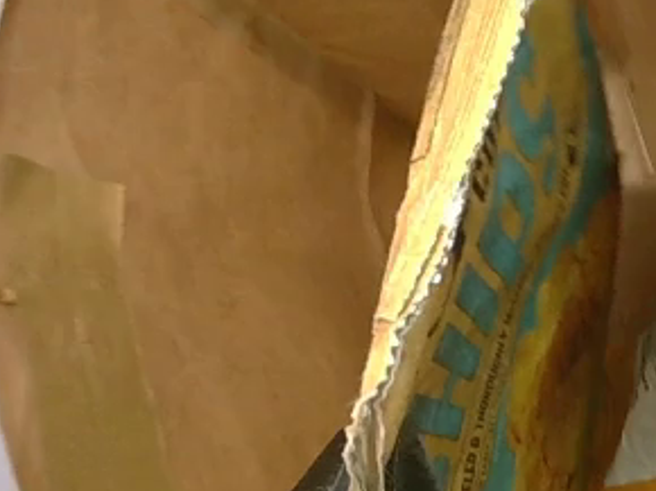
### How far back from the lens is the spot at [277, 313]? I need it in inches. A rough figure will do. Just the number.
13

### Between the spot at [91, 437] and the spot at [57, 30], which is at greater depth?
spot at [57, 30]

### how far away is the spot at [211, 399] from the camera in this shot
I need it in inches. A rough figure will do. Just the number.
11

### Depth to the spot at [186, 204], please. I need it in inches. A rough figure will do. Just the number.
12

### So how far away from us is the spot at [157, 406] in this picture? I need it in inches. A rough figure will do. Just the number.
10

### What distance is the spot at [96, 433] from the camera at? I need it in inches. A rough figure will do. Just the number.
9

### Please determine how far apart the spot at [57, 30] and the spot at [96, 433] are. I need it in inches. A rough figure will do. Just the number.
5

